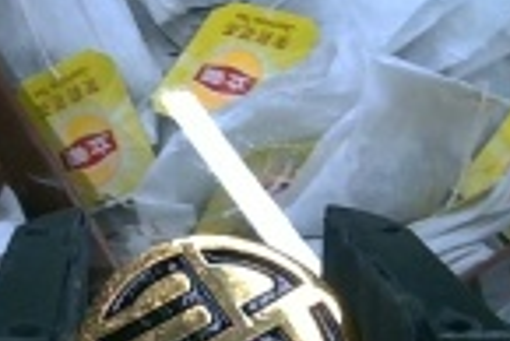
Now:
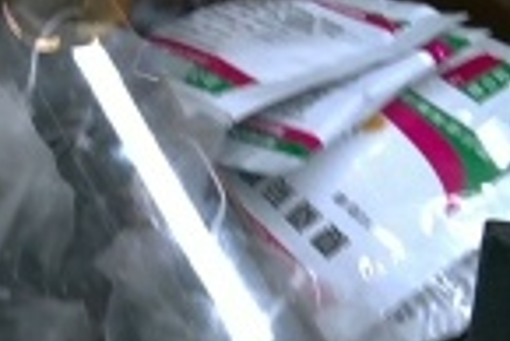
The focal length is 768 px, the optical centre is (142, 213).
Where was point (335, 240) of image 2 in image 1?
out of view
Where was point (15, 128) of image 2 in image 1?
out of view
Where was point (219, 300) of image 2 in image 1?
out of view
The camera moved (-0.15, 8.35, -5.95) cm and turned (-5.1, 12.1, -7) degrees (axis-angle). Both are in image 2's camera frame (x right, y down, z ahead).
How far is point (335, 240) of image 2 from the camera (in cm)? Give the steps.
Match in image 1: out of view, so can't triangulate
Depth by eye: about 17.5 cm
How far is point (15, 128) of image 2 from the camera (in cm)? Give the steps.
Match in image 1: out of view, so can't triangulate
Depth by eye: about 15.2 cm
